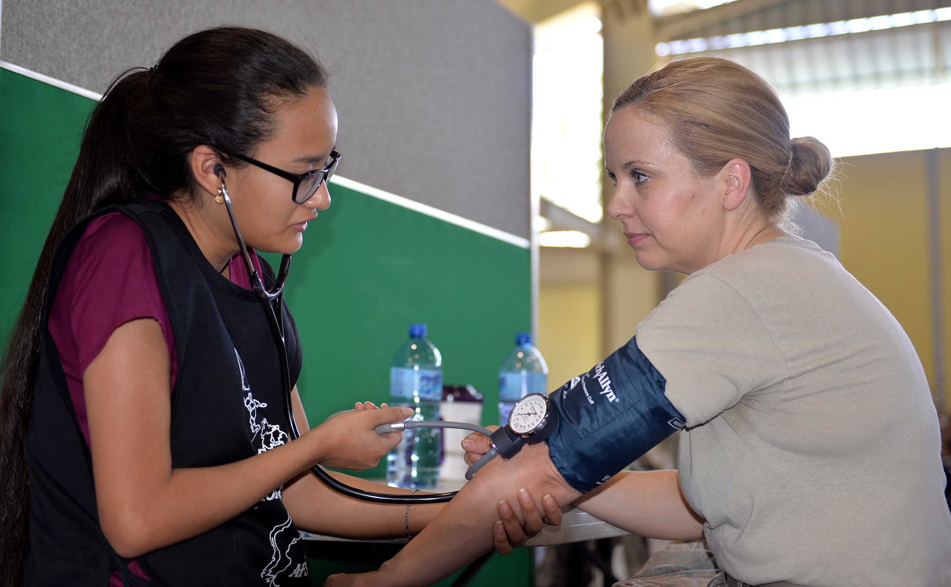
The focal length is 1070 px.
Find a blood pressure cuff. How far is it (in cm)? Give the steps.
Location: (609, 417)
Edge pixels: (562, 476), (653, 366)
Size in pixels = sqrt((653 - 562)^2 + (476 - 366)^2) = 143 px
True size ≈ 13.2 cm
Depth = focal length * true size / size in pixels = 1070 * 13.2 / 143 = 98.8 cm
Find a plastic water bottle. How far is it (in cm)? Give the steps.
Location: (424, 404)
Edge pixels: (414, 485), (418, 324)
Size in pixels = sqrt((418 - 414)^2 + (485 - 324)^2) = 161 px
True size ≈ 25.0 cm
Depth = focal length * true size / size in pixels = 1070 * 25.0 / 161 = 166.1 cm
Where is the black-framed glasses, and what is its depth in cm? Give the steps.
Location: (298, 179)
Edge pixels: (218, 149), (329, 179)
Size in pixels = sqrt((329 - 218)^2 + (179 - 149)^2) = 115 px
True size ≈ 11.0 cm
Depth = focal length * true size / size in pixels = 1070 * 11.0 / 115 = 102.3 cm
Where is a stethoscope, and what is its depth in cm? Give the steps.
Location: (502, 440)
Edge pixels: (214, 172), (510, 457)
Size in pixels = sqrt((510 - 214)^2 + (457 - 172)^2) = 411 px
True size ≈ 40.7 cm
Depth = focal length * true size / size in pixels = 1070 * 40.7 / 411 = 106.0 cm
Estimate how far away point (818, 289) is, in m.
0.960
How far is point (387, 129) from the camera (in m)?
1.690
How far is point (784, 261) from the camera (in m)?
0.977
